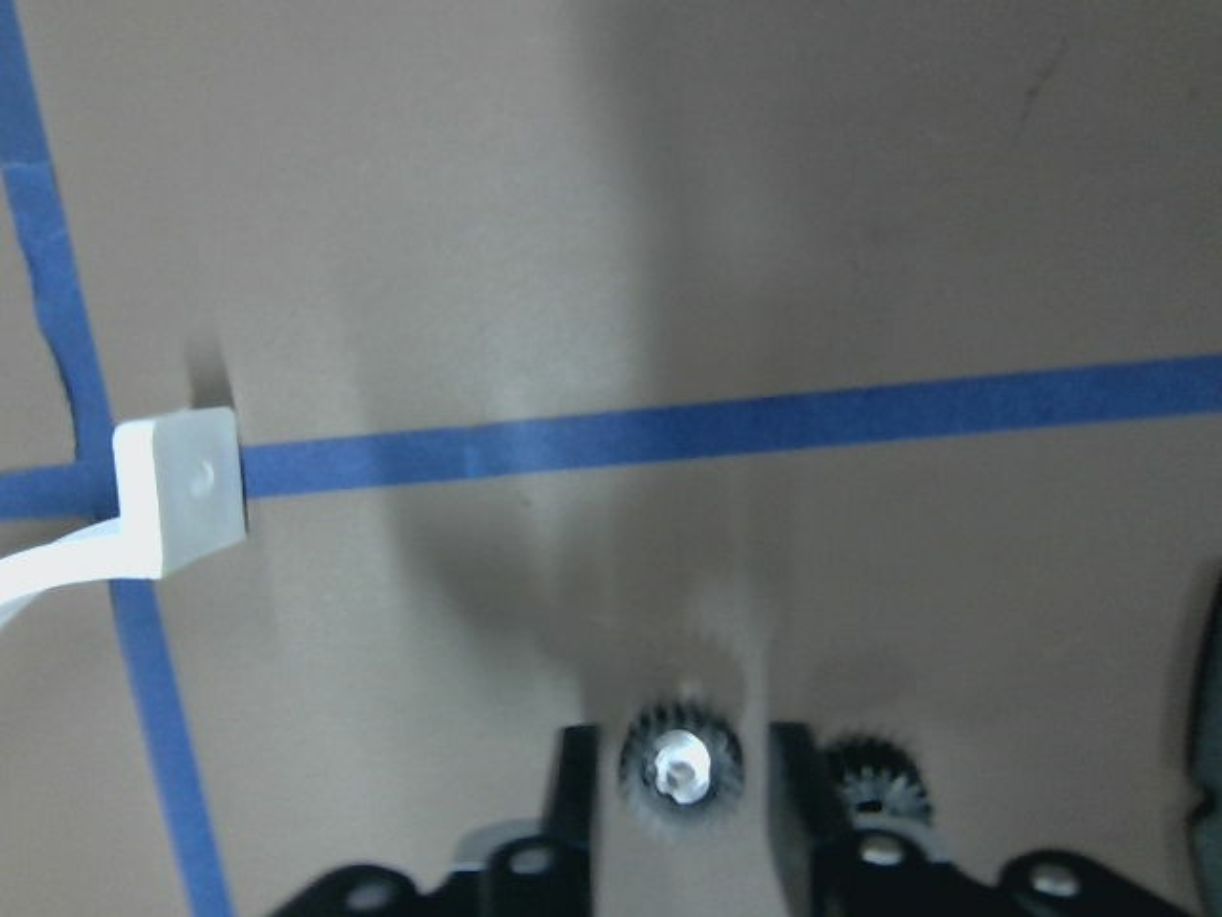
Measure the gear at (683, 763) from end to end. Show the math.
Actual size ≈ 2.4 cm
Edges: (618, 777), (740, 751)
Size in pixels = √((740 - 618)² + (777 - 751)²) = 125 px
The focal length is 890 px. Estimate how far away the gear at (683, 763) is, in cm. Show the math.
Depth = focal length · actual size / size in pixels = 890 · 2.4 / 125 = 17.1 cm
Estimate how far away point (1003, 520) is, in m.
0.157
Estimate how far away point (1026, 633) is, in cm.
16.2
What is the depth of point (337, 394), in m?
0.161
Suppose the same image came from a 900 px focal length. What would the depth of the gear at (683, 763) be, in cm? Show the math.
Depth = focal length · actual size / size in pixels = 900 · 2.4 / 125 = 17.3 cm
